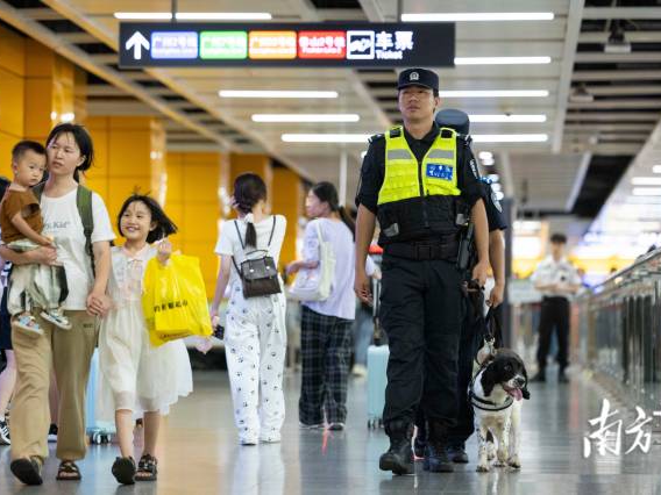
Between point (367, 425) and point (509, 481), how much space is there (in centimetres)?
631

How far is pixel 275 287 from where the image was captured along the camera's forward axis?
14.7 meters

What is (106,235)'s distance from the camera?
1119 cm

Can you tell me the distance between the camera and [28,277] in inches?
432

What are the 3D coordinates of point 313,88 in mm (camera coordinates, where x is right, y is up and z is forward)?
(-230, 2169, 33305)

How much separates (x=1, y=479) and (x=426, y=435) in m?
2.54

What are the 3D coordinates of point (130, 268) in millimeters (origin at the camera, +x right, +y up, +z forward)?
(-948, -102, 11581)

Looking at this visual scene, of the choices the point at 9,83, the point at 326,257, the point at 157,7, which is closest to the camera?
the point at 326,257

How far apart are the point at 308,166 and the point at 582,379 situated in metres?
26.2

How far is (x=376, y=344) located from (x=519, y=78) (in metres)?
14.5

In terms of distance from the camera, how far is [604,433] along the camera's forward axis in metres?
16.4

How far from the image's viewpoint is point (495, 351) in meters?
11.6

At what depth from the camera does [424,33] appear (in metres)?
20.3

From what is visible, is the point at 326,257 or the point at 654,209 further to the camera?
the point at 654,209

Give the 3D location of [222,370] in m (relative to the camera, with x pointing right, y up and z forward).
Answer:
(-1.56, -1.78, 35.36)

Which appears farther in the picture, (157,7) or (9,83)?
(9,83)

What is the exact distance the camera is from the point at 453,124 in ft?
43.9

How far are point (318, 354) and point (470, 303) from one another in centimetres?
498

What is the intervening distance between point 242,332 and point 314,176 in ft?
153

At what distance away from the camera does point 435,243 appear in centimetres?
1139

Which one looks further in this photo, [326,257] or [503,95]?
[503,95]

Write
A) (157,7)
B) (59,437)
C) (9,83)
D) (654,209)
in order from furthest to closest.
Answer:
(654,209), (9,83), (157,7), (59,437)

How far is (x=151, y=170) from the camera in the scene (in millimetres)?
42241
